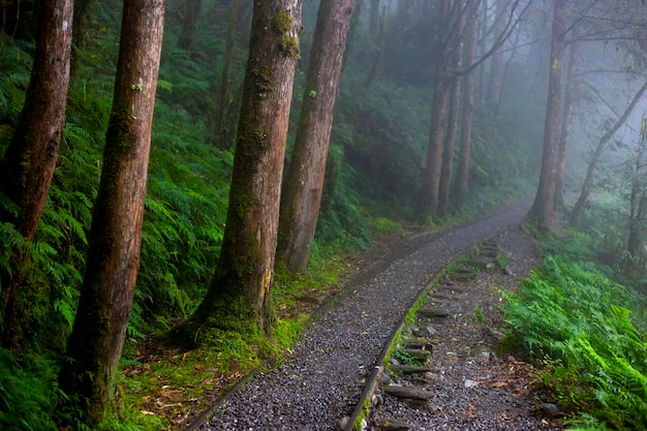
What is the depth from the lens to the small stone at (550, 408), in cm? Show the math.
Edge pixels: (539, 406), (558, 410)
True size parallel to the image plane ≈ 19.9 cm
Size in the image = √((558 - 539)² + (410 - 406)²) = 19 px
Focal length ≈ 560 px
Depth = focal length × true size / size in the image = 560 × 19.9 / 19 = 586.5 cm
